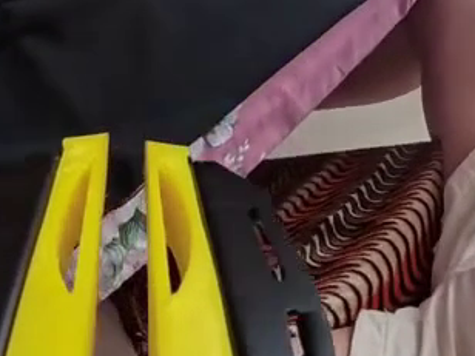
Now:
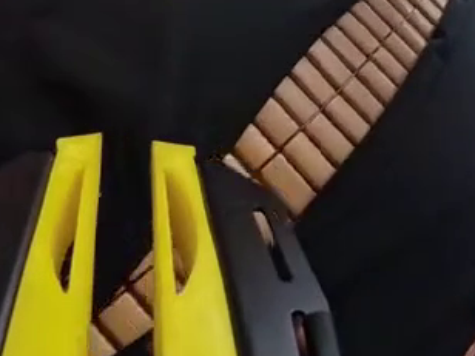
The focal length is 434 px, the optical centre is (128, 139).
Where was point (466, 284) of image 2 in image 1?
[280, 1]
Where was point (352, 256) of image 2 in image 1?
out of view
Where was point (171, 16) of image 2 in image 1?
out of view
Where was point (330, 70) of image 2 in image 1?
out of view
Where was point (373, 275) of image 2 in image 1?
out of view
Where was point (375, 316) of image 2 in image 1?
out of view
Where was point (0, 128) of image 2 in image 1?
out of view
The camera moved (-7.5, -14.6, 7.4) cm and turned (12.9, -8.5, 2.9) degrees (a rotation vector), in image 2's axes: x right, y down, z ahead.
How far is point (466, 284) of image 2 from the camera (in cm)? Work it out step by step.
Match in image 1: (280, 1)
Lens distortion: too large to triangulate
Depth by eye: about 24.2 cm
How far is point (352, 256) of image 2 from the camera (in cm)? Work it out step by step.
Match in image 1: out of view, so can't triangulate
Depth by eye: about 23.6 cm
